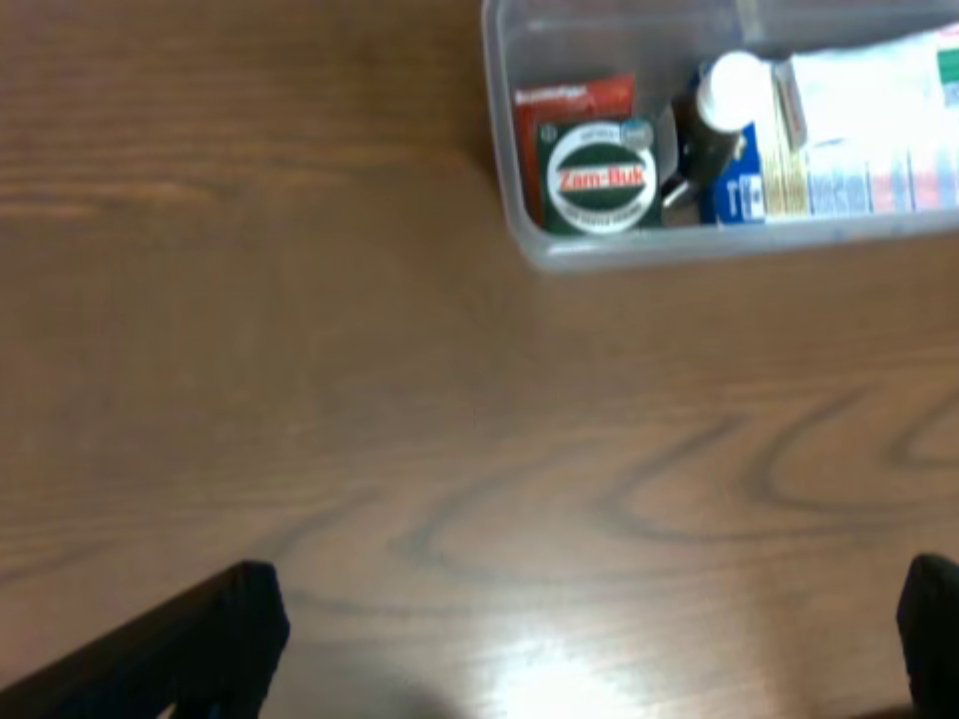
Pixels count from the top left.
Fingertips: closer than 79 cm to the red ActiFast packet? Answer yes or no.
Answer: yes
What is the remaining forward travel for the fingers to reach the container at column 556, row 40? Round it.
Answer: around 31 cm
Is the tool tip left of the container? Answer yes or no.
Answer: no
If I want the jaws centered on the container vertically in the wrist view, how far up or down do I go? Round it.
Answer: up 7 cm
